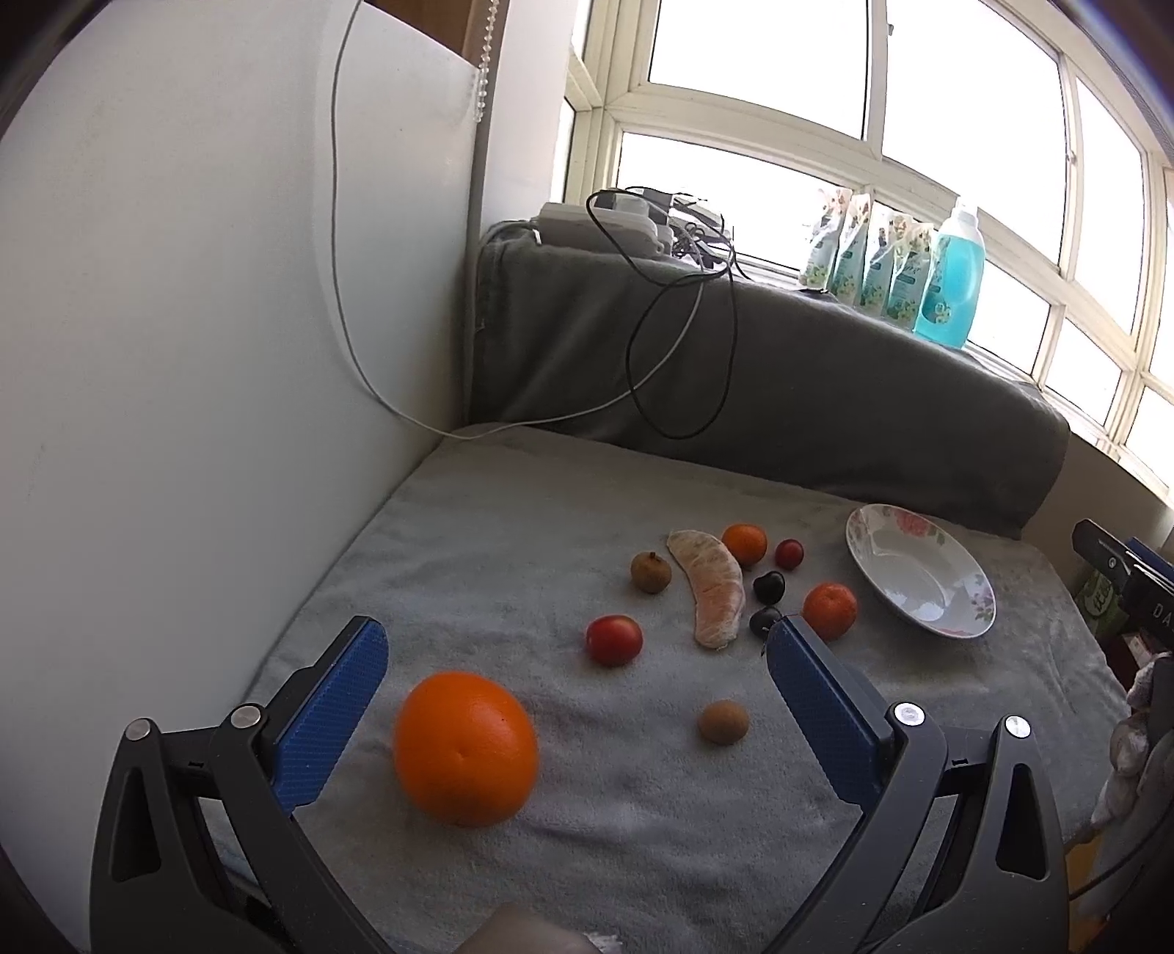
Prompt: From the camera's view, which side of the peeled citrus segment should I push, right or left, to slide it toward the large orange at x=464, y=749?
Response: right

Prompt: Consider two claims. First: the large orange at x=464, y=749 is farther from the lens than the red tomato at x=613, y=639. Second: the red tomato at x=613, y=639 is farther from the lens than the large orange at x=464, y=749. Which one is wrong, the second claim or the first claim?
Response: the first claim

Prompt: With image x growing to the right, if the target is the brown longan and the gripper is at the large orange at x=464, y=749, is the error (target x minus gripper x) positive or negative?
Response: positive

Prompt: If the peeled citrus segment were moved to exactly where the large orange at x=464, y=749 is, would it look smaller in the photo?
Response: no

